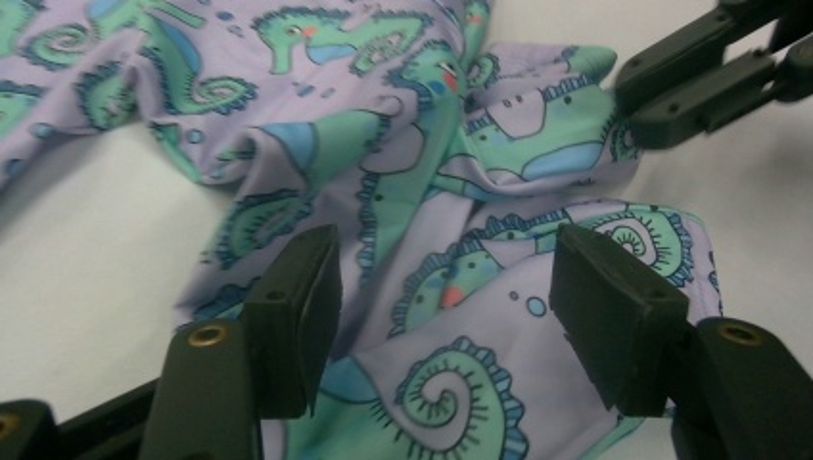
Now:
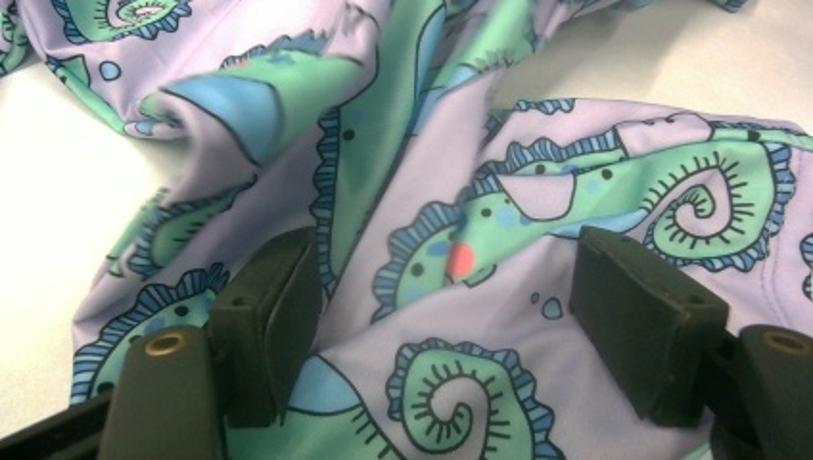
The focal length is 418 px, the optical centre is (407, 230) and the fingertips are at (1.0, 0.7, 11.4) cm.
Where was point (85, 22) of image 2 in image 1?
[176, 97]
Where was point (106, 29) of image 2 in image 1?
[191, 104]
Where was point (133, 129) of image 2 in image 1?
[207, 178]
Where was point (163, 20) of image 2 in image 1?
[236, 101]
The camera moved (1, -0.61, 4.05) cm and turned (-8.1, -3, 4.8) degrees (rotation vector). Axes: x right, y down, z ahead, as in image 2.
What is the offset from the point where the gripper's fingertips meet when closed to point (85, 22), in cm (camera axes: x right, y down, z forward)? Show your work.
Same point in image 1: (176, 97)
Lens distortion: small
Corrected for the turn = (176, 97) rotated by (8.1, 3, -4.8) degrees = (180, 53)
Parallax in x = 180 − 85 = 95 px
Pixels from centre = 180 − 407 = -227 px
Depth = (focal length × move right − pixels from centre × move ahead) / parallax = (418 × 1 − (-227) × 4.05) / 95 = (418 − (-919.35)) / 95 = 1337.35 / 95 = 14.1 cm
Right of the camera ≈ -11.0 cm
Down from the camera ≈ -7.1 cm
Offset = (right, down, depth) − fingertips = (-11.0, -7.1, 14.1) − (1.0, 0.7, 11.4) = (-12.0, -7.8, 2.7) cm
If I closed now, would that point be between the fingertips? no
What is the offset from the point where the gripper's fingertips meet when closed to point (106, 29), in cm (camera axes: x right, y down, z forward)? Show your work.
Same point in image 1: (191, 104)
Lens distortion: small
Corrected for the turn = (191, 104) rotated by (8.1, 3, -4.8) degrees = (196, 59)
Parallax in x = 196 − 106 = 90 px
Pixels from centre = 196 − 407 = -211 px
Depth = (focal length × move right − pixels from centre × move ahead) / parallax = (418 × 1 − (-211) × 4.05) / 90 = (418 − (-854.55)) / 90 = 1272.55 / 90 = 14.1 cm
Right of the camera ≈ -10.3 cm
Down from the camera ≈ -6.9 cm
Offset = (right, down, depth) − fingertips = (-10.3, -6.9, 14.1) − (1.0, 0.7, 11.4) = (-11.3, -7.6, 2.7) cm
If I closed now, would that point be between the fingertips? no
